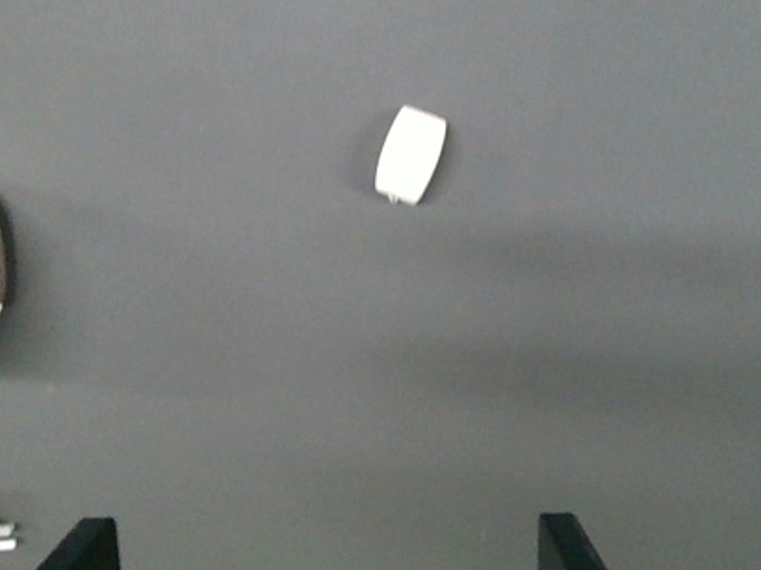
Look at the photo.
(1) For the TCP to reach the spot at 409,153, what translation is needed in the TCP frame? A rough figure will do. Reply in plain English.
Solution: 1 inch right, 5 inches up and 13 inches forward in the hand's frame.
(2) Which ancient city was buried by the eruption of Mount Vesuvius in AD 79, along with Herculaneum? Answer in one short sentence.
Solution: Pompeii was buried by the eruption.
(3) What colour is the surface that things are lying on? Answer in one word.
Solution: Grey
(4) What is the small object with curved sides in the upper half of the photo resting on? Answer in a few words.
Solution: On a plain grey surface
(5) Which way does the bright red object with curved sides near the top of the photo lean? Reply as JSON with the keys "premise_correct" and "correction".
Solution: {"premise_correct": false, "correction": "The object with curved sides near the top is white, not bright red; its top leans to the right."}
